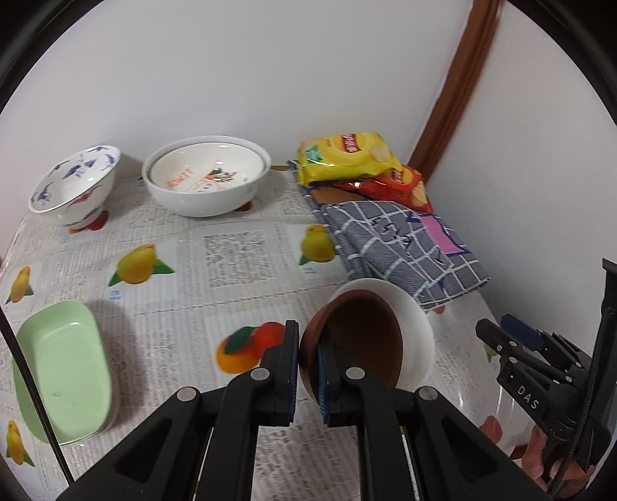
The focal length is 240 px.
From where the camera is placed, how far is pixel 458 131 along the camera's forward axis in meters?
0.436

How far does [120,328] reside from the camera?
18.9 centimetres

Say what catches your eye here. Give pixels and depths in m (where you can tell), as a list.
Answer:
- large white bowl (206, 200): 0.261 m
- blue-patterned bowl (75, 185)
- brown bowl (359, 339): 0.136 m

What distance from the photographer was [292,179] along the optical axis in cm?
42.9

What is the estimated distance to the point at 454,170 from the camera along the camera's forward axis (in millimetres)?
486

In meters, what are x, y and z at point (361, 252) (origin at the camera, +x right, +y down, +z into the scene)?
(0.069, -0.019, 0.284)

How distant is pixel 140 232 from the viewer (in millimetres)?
270

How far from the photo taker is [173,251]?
0.261 meters

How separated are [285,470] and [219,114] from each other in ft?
1.651

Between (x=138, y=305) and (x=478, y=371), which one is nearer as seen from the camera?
(x=138, y=305)

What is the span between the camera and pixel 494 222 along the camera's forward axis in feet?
1.360

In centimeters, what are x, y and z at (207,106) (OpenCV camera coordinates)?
(-16.8, -27.8, 31.4)

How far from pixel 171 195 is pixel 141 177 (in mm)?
199

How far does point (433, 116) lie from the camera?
0.450 meters

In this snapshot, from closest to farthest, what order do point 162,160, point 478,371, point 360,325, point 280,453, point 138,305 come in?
point 360,325 < point 280,453 < point 138,305 < point 478,371 < point 162,160

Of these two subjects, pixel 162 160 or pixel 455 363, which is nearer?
pixel 455 363

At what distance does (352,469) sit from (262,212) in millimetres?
351

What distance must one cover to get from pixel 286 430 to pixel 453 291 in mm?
304
